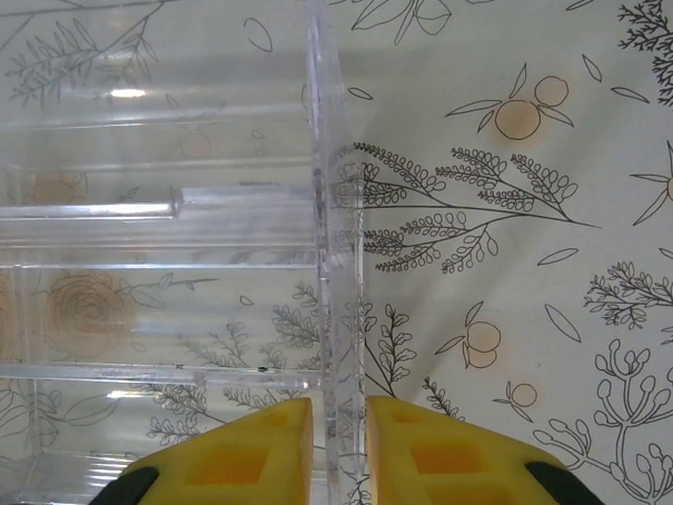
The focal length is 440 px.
Need depth of the spot at pixel (669, 395) from the camera.
Approximately 4.6 inches
How far off is the spot at pixel (141, 182) from whoever took this picture?
Approximately 5.0 inches
what depth is the spot at pixel (150, 147) at
Approximately 5.0 inches
Estimate depth: the spot at pixel (461, 336).
Approximately 4.8 inches
Tell me the distance from the camera to the spot at pixel (593, 412).
Approximately 4.7 inches
Using depth, how far is the spot at pixel (461, 336) from the spot at pixel (581, 317)?
Approximately 1.3 inches
